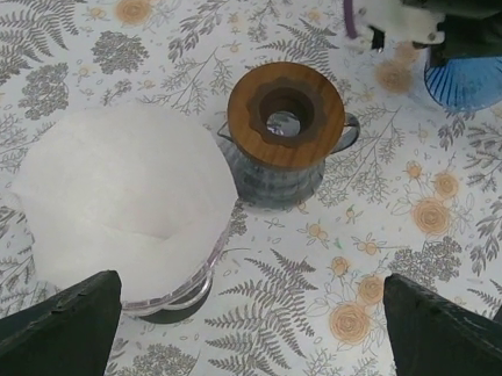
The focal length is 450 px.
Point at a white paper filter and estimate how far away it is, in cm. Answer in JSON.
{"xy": [126, 187], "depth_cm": 24.8}
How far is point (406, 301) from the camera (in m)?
0.13
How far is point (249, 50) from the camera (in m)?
0.52
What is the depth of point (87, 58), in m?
0.50
